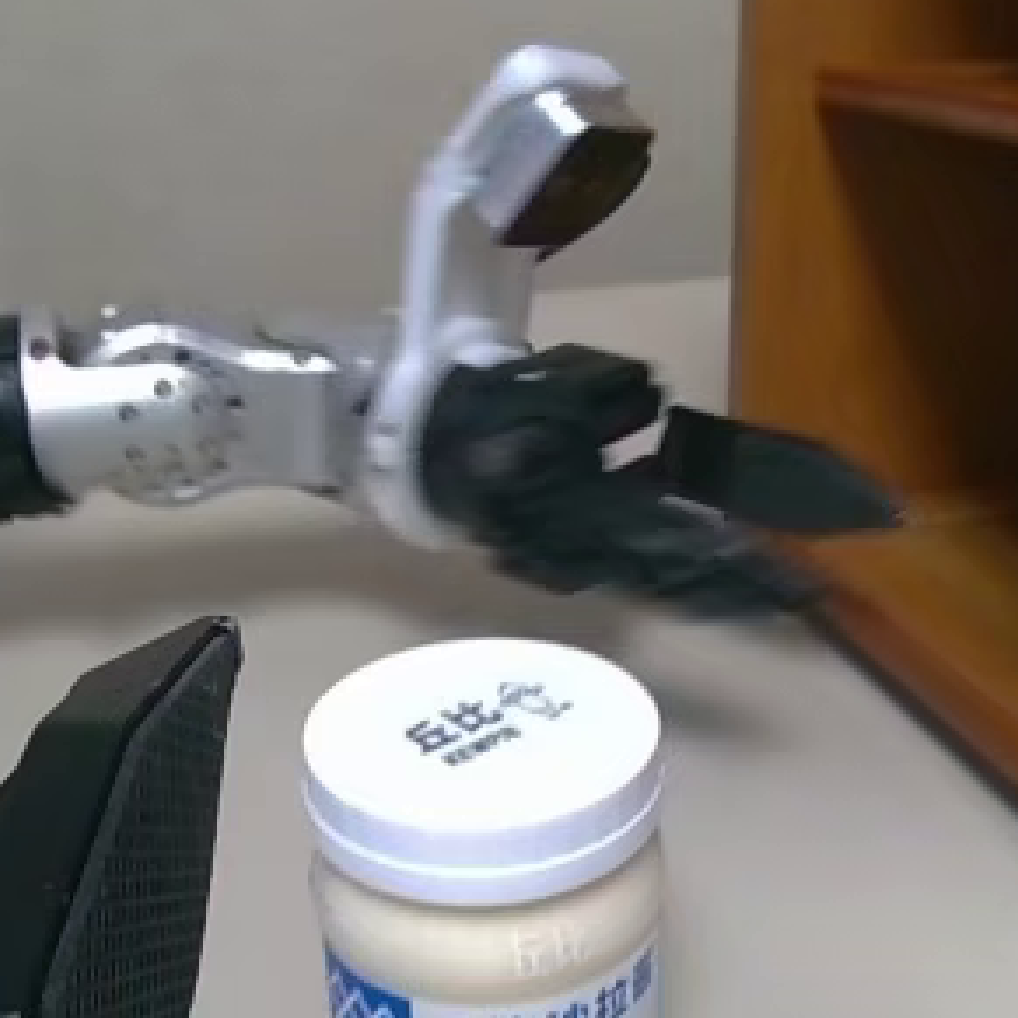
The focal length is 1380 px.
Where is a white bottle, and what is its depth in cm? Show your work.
Pixel: (481, 774)
Edges: (327, 955), (656, 948)
Apparent size = √((656 - 327)² + (955 - 948)²) = 329 px
True size ≈ 5.0 cm
Depth = focal length · true size / apparent size = 1380 · 5.0 / 329 = 21.0 cm
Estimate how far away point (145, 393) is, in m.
0.371
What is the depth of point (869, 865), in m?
0.312
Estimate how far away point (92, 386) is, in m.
0.370
